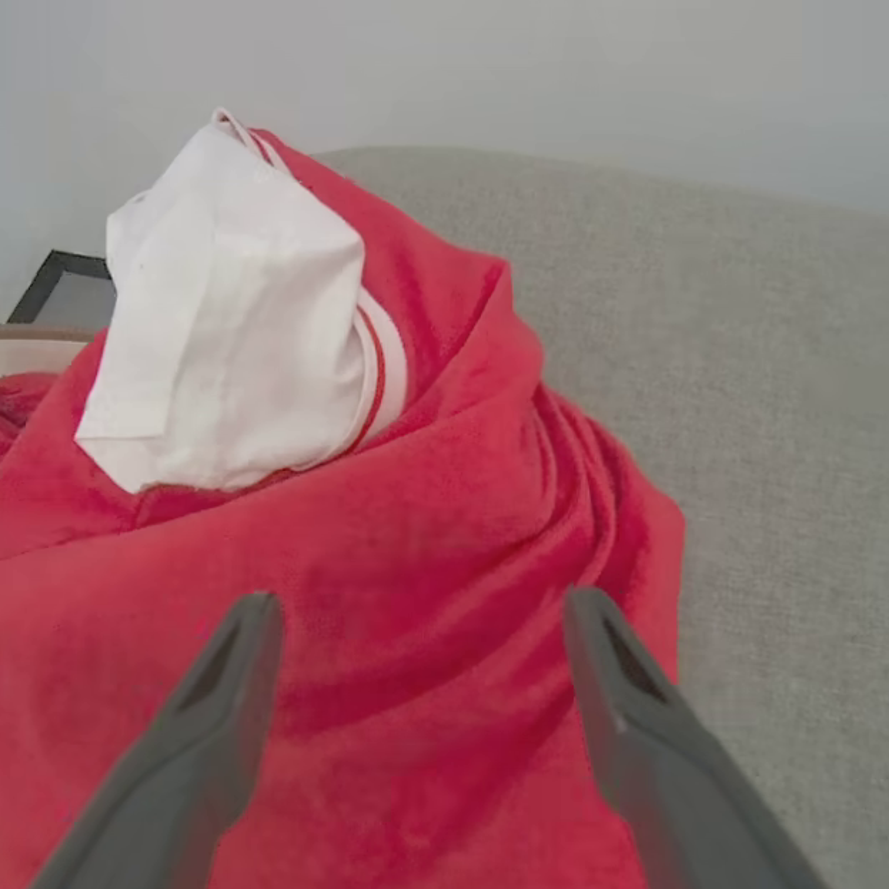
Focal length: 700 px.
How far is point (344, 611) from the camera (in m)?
0.203
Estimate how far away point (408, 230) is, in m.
0.252
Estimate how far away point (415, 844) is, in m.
0.201
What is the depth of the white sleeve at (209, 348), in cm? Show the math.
Actual span ~ 11.2 cm
Endpoints: (96, 463), (341, 217)
Span in the image = sqrt((341 - 96)**2 + (463 - 217)**2) = 347 px
Depth = focal length * actual span / span in the image = 700 * 11.2 / 347 = 22.6 cm
